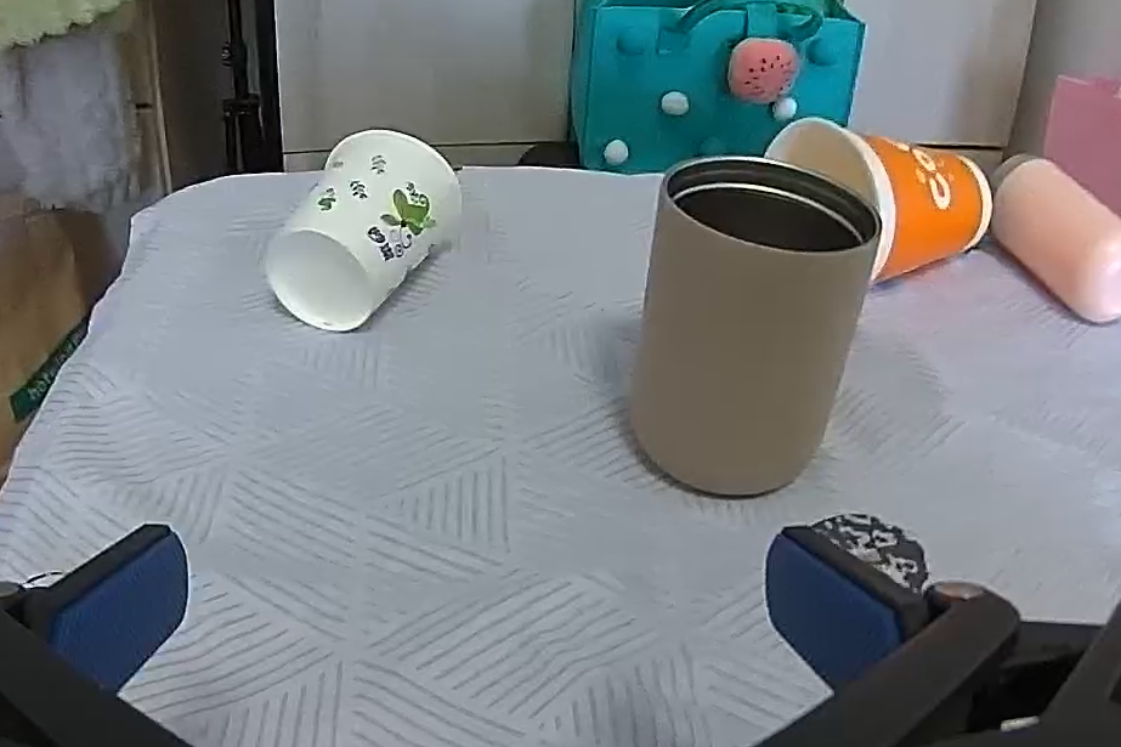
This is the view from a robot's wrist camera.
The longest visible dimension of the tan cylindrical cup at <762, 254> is 11.8 centimeters.
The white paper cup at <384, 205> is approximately 5.4 centimeters in width.
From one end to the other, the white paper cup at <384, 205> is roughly 9.8 centimeters.
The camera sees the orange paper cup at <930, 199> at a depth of 41.3 centimeters.
